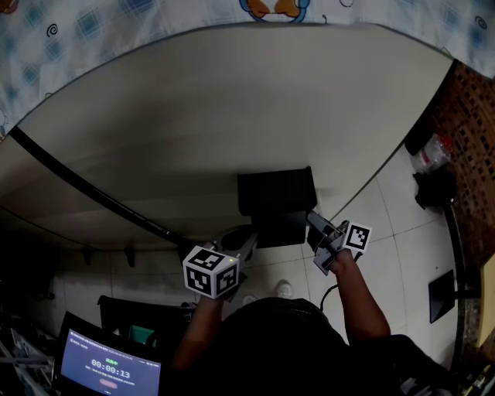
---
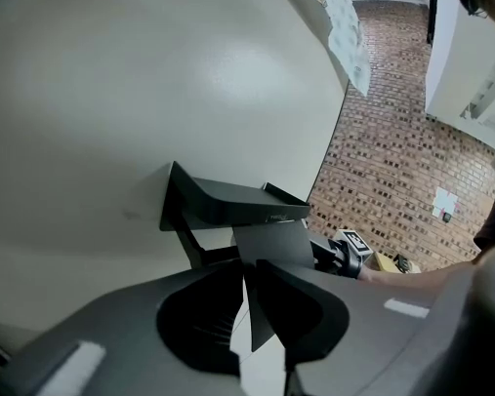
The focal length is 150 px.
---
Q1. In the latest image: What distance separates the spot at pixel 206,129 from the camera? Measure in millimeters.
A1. 168

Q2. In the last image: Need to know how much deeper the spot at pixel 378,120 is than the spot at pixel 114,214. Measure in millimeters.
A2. 1344

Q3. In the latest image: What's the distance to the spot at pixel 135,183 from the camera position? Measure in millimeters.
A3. 142

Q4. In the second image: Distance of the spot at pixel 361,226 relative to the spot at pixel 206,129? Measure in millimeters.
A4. 1990

